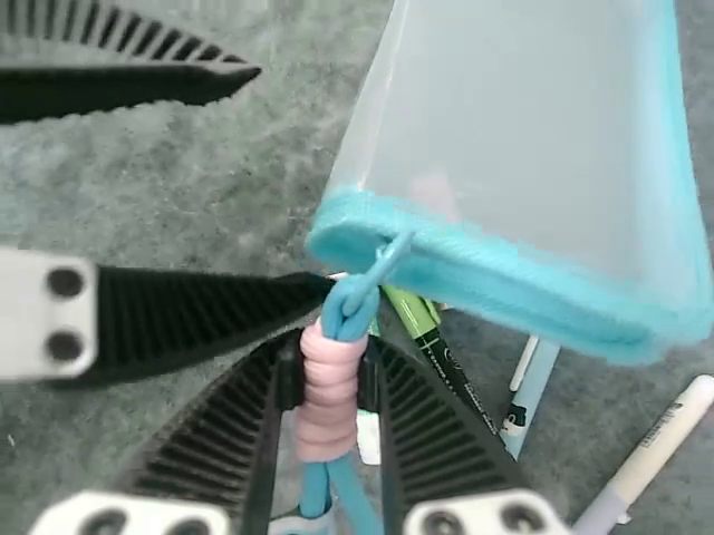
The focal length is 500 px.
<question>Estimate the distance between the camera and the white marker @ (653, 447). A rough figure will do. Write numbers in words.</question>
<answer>two hundred twenty-eight millimetres</answer>
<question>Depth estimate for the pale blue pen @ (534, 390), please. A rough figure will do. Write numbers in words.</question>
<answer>two hundred twenty-seven millimetres</answer>
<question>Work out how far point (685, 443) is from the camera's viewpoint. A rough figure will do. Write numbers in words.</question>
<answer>two hundred thirty-seven millimetres</answer>
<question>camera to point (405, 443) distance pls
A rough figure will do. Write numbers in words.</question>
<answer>ninety-three millimetres</answer>
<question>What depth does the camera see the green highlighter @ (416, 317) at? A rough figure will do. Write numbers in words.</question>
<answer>two hundred twenty-four millimetres</answer>
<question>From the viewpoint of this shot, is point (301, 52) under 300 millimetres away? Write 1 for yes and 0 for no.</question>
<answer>1</answer>
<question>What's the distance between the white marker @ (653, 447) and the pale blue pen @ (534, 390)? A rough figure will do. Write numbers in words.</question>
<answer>sixty millimetres</answer>
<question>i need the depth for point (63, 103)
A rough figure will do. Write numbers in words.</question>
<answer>one hundred nine millimetres</answer>
